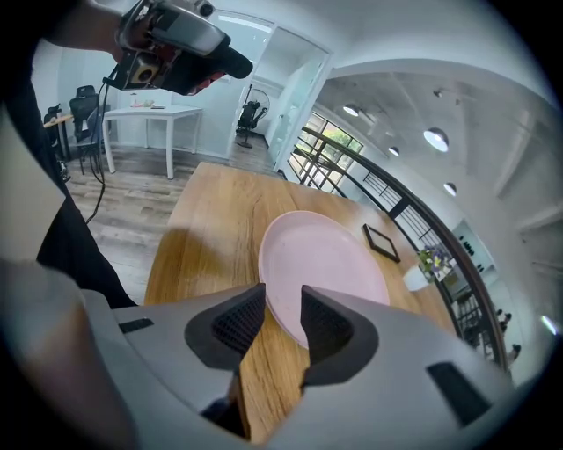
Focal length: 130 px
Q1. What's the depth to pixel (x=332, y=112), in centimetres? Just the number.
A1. 375.0

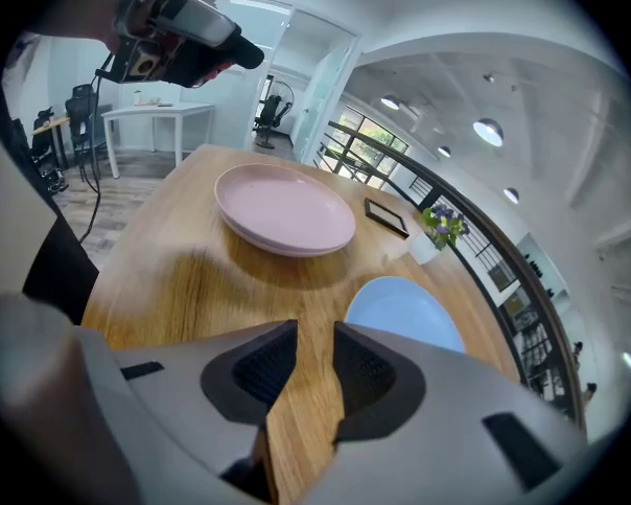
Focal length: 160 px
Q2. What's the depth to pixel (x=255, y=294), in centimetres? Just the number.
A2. 17.4

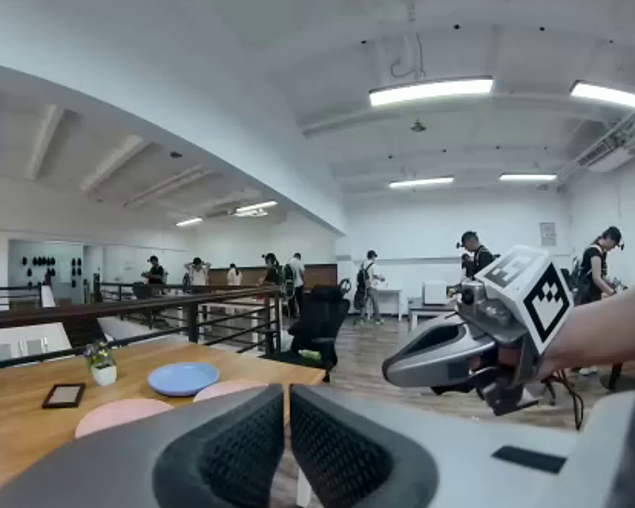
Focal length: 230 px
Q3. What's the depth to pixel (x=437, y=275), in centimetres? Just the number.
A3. 552.3

